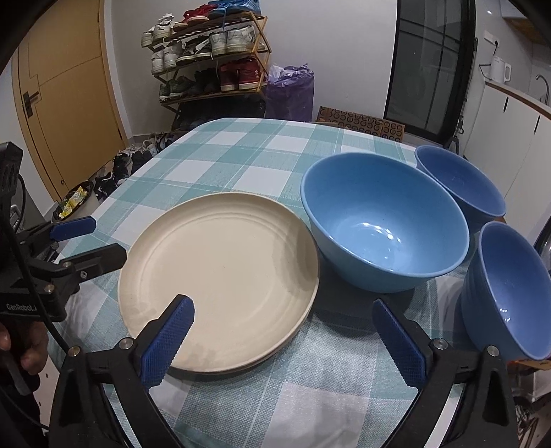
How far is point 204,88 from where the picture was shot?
3.150 feet

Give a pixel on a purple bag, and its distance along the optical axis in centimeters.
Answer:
[291, 94], 83.2 centimeters

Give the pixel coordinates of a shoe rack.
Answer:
(209, 63)

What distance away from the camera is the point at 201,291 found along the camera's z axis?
0.201 meters

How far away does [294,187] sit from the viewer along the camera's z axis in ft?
1.073

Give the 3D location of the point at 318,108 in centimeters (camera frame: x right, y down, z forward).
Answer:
(23.8, -66.2, 110.6)

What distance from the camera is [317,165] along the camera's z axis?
0.209m

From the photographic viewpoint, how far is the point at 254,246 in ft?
0.767

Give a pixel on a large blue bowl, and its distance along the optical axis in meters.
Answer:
[383, 226], 0.244 meters

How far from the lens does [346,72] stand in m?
0.903

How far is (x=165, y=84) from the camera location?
99.7 centimetres

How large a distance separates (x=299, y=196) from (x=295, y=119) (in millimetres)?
796

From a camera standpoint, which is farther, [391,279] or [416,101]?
[416,101]

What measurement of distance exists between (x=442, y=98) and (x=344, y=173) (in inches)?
73.88

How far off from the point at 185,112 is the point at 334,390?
1504mm

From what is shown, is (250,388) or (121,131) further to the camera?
(121,131)

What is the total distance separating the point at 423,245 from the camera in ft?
0.649

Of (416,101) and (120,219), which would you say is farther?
(416,101)

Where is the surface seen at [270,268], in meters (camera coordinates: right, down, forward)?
(-0.005, 0.044, 0.213)

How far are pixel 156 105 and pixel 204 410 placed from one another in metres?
1.948
